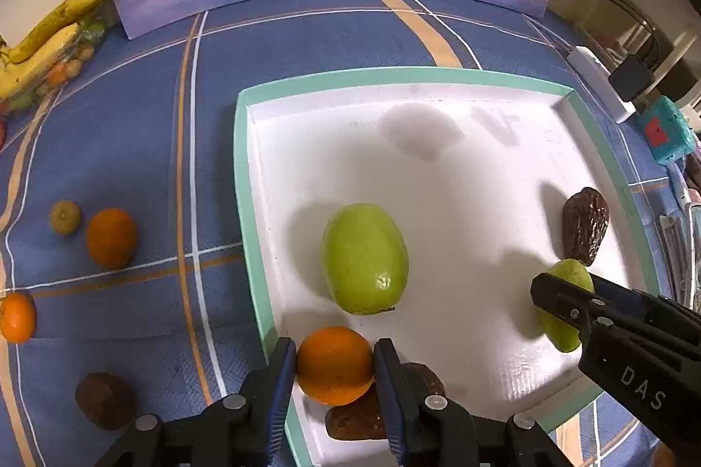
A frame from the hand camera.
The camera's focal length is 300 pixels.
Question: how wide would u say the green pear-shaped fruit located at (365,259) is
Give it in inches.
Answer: 1.5

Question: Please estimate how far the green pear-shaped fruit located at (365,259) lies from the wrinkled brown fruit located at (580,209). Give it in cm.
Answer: 15.9

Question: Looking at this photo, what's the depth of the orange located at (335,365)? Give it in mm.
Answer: 112

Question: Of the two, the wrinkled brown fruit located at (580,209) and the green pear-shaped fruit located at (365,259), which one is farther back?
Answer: wrinkled brown fruit

